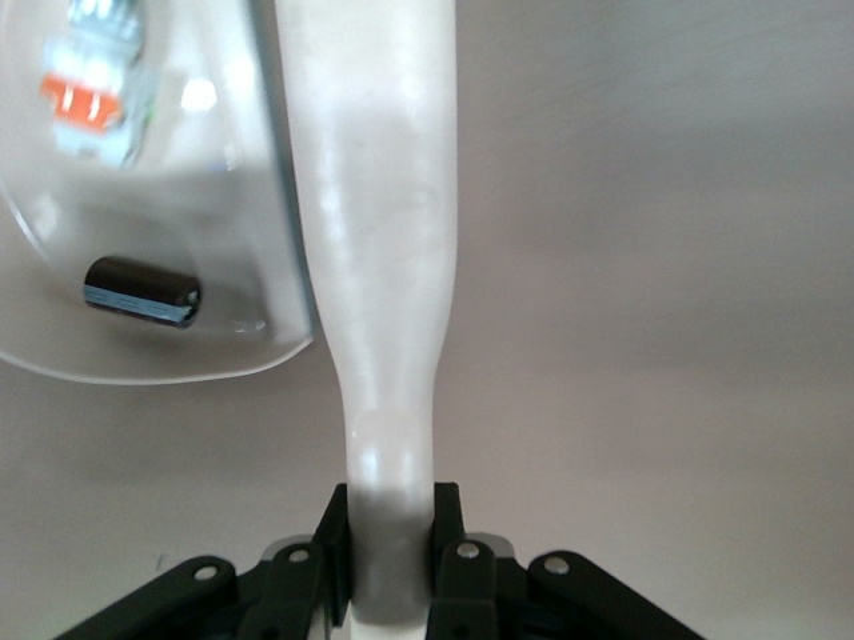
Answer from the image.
1. For a grab at the centre of this view, which way should the robot correct to get the black capacitor, right or left?
left
2. To centre the black capacitor, which direction would be counterproductive to pan, left or right?
right
